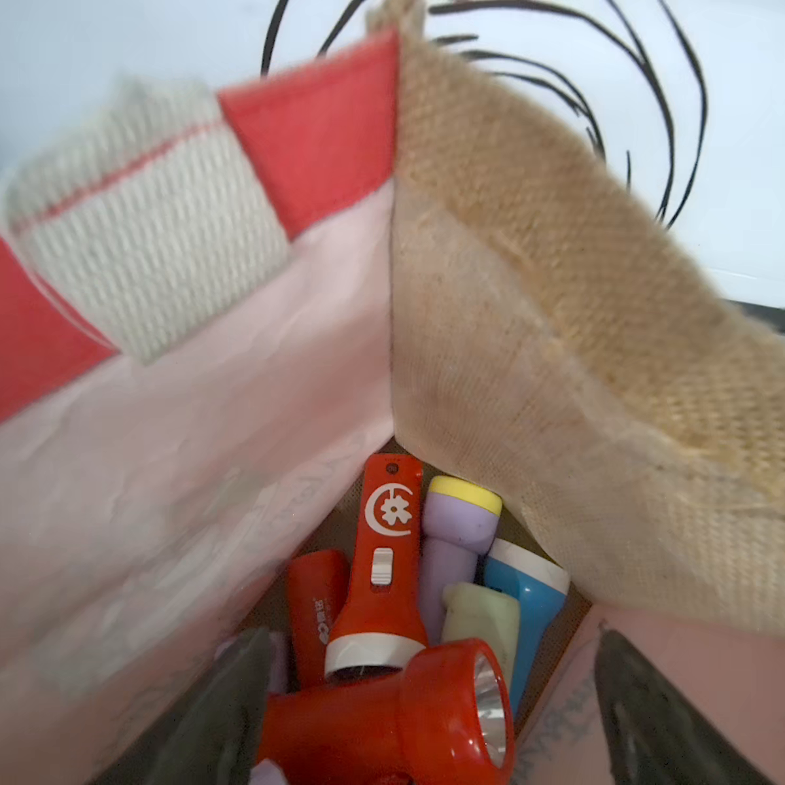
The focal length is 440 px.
which direction should the robot hand go, and how much, to face the red flashlight seen at (393, 720) straight on Left 1.5 cm, then down 8.9 cm
Left or right of the claw is the tote bag seen at (624, 305)? Right
What vertical offset, in the gripper frame, lies between the tote bag seen at (624, 305) and the gripper's approach axis? Up 6.6 cm
What advance is still needed to bring the fingertips level with the tote bag seen at (624, 305)? 1.6 cm
